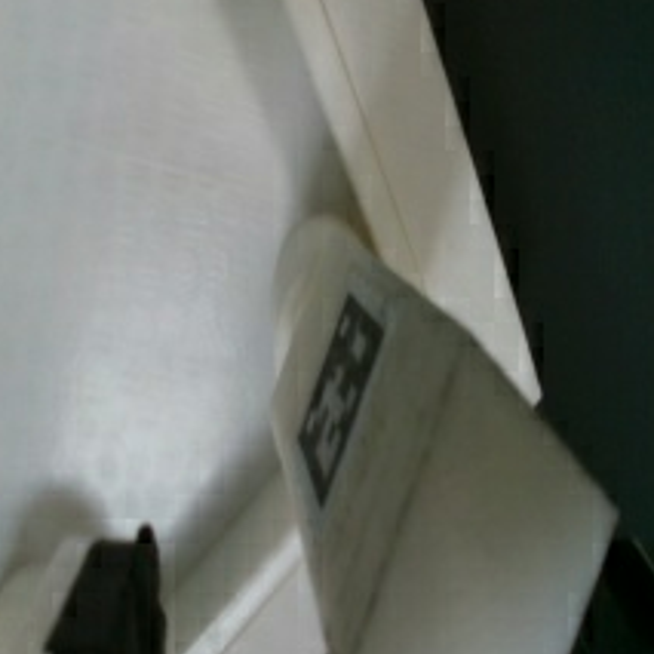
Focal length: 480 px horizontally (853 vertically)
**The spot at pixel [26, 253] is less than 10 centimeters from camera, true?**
no

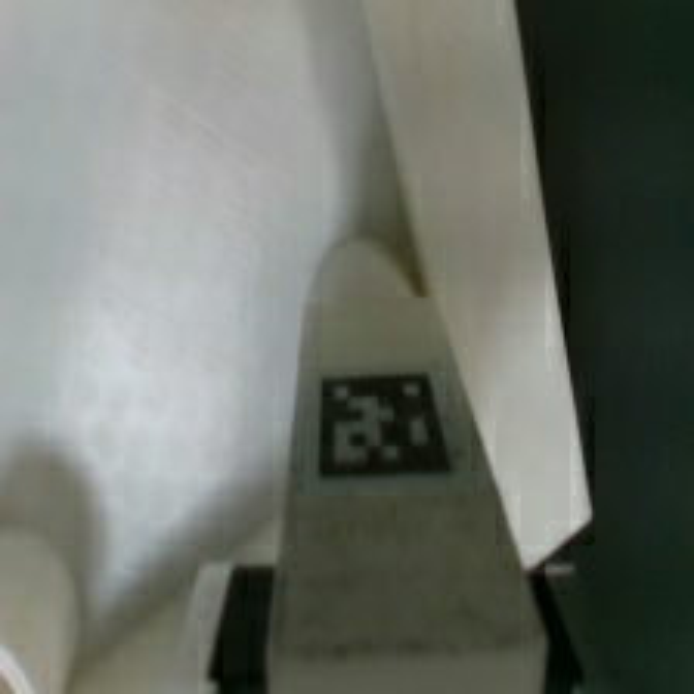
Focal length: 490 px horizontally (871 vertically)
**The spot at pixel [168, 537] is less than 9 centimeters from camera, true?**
no

